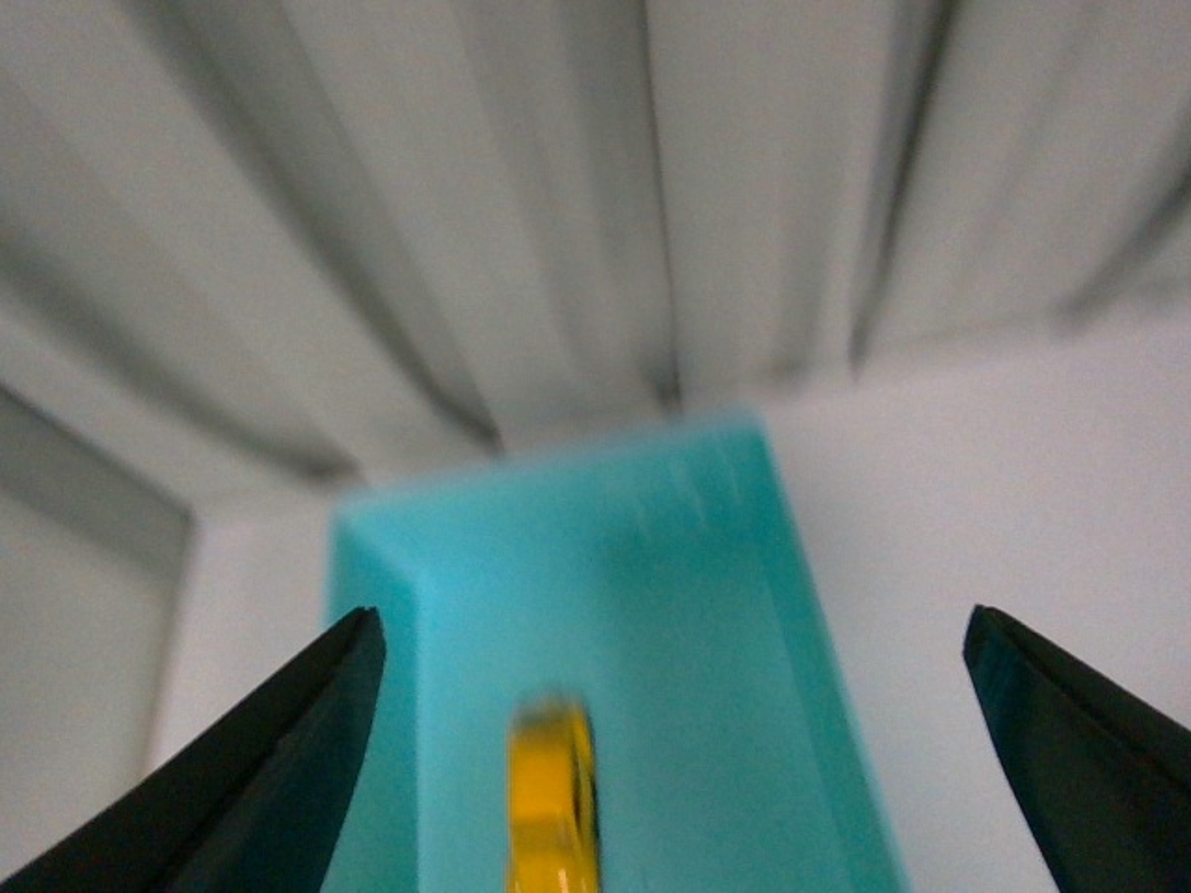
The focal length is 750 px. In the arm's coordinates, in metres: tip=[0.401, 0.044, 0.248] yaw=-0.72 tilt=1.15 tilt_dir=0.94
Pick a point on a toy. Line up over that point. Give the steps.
Toy: at (551, 795)
Going straight down, the gripper lands at: (731, 879)
Offset right in the picture ≈ -0.082 m
Offset up in the picture ≈ 0.033 m
Picture right, in the arm's axes = (cos(yaw), sin(yaw)) = (cos(-0.72), sin(-0.72)) = (0.752, -0.659)
Picture up, in the arm's axes = (-sin(yaw), cos(yaw)) = (0.659, 0.752)
Move = offset right · picture right + offset up · picture up = -0.082 · (0.752, -0.659) + 0.033 · (0.659, 0.752) = (-0.040, 0.079) m
Goal = tip + move = (0.401, 0.044) + (-0.040, 0.079) = (0.361, 0.123) m
Distance to move = √((-0.040)² + 0.079²) = 0.089 m
Lined up to begin with (within 0.02 m)? 0.089 ≥ 0.02, so no
